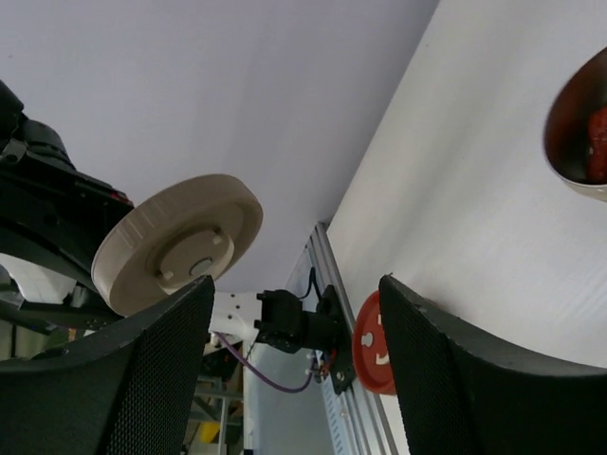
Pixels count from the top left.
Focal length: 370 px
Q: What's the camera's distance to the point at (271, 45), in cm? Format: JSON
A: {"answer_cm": 66.9}
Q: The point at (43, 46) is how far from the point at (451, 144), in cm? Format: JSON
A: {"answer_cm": 68.0}
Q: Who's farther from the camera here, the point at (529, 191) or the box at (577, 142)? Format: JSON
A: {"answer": "point at (529, 191)"}
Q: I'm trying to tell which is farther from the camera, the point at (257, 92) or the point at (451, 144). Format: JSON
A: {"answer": "point at (257, 92)"}
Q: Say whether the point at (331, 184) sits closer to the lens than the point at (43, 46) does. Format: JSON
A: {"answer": false}
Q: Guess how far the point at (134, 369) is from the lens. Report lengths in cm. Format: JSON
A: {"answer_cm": 7.6}
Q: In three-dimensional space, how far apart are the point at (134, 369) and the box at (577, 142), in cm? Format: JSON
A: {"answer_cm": 34.5}
